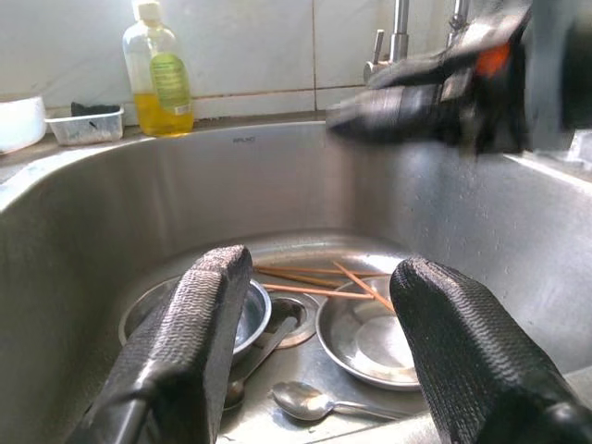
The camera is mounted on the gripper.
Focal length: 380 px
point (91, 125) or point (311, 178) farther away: Point (311, 178)
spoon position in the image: (319, 402)
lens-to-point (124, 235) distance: 17.4 in
